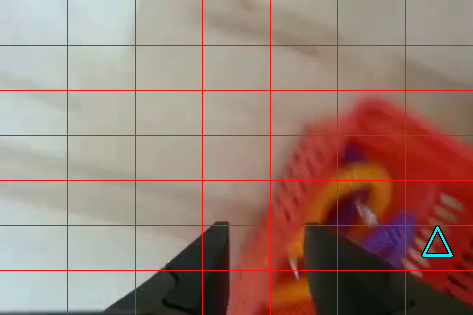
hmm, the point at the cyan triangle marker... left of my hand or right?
Right
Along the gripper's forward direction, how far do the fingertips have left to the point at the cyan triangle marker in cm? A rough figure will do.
Approx. 7 cm
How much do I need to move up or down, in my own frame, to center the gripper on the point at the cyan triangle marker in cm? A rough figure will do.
Down by 4 cm
